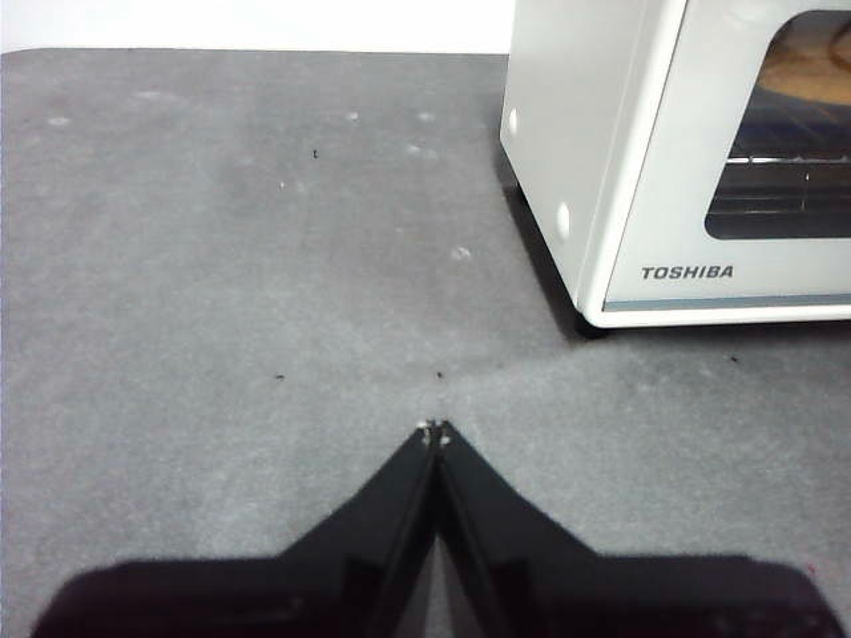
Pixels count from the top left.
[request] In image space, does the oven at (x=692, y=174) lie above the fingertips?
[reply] yes
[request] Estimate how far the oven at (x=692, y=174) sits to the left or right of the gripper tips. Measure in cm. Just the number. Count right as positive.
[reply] 9.4
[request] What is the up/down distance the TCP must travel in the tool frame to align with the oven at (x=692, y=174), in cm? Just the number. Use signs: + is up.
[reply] 4.3
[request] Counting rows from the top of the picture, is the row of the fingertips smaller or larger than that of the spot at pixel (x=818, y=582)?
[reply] smaller
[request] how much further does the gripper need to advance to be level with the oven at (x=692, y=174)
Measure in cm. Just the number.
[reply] 12.4
